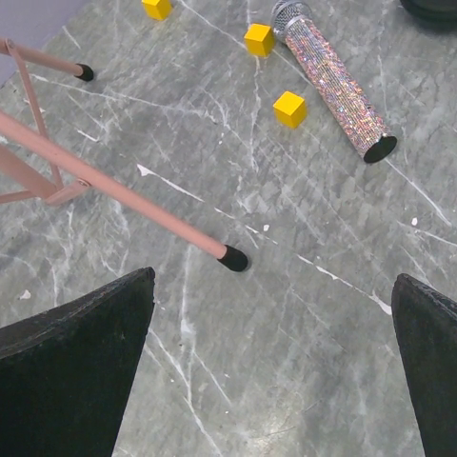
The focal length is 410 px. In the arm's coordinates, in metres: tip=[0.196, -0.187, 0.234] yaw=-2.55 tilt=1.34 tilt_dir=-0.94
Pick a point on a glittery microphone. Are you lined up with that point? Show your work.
Glittery microphone: at (364, 126)
Spot straight below the gripper: (322, 366)
Gap right in the image ≈ 0.049 m
Gap up in the image ≈ 0.214 m
Image right, in the arm's axes = (cos(yaw), sin(yaw)) = (cos(-2.55), sin(-2.55)) = (-0.830, -0.558)
Image up, in the arm's axes = (-sin(yaw), cos(yaw)) = (0.558, -0.830)
Move = gap right · image right + gap up · image up = 0.049 · (-0.830, -0.558) + 0.214 · (0.558, -0.830) = (0.079, -0.205) m
New position = tip + move = (0.196, -0.187) + (0.079, -0.205) = (0.275, -0.392) m
Length of the move = √(0.079² + (-0.205)²) = 0.220 m
Lined up (within 0.02 m)? 0.220 ≥ 0.02, so no
